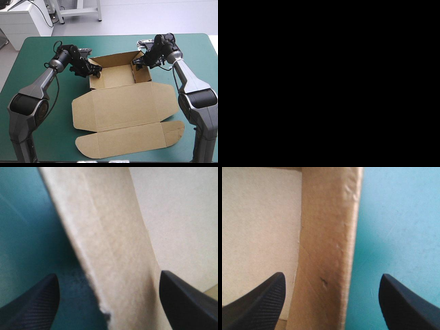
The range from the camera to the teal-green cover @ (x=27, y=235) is 155 millimetres.
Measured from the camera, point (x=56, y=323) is 174 millimetres away.
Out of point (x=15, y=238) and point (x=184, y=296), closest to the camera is point (x=184, y=296).
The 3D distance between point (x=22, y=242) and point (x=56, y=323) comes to 90 millimetres.
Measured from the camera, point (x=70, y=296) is 174 millimetres away.
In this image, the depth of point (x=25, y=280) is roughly 161 millimetres.
